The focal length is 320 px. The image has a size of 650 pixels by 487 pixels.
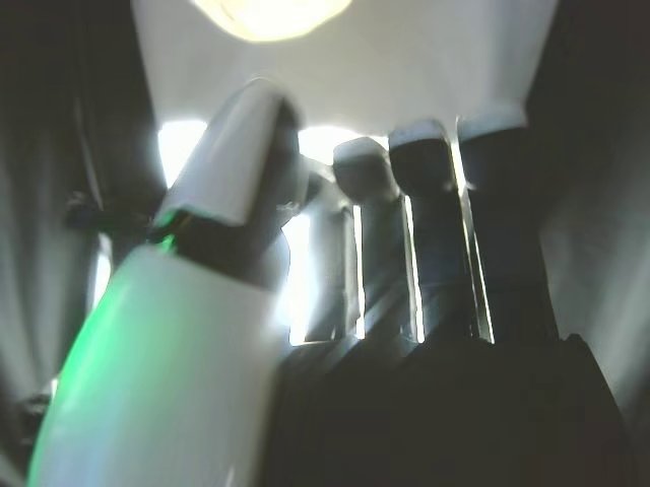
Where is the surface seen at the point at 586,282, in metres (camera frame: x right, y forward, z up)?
(0.400, 0.517, -0.060)

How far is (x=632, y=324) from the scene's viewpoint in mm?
466

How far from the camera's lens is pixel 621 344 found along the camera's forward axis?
482 mm

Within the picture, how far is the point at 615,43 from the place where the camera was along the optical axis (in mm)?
405

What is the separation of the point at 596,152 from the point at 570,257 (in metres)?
0.17

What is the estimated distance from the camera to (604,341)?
500 mm

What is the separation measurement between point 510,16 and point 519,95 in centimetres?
11.0

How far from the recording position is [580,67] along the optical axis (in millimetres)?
435

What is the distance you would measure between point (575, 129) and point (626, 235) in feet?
0.58

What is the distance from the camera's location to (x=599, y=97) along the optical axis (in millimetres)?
442

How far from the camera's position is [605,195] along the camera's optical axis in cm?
47.4

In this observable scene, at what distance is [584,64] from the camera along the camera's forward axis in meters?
0.43

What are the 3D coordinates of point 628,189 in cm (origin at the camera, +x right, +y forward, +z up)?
(41.0, 44.6, 8.3)

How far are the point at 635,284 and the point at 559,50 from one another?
1.176ft

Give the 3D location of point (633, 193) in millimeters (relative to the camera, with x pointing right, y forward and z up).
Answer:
(413, 441, 77)

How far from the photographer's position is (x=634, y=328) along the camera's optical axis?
466 millimetres
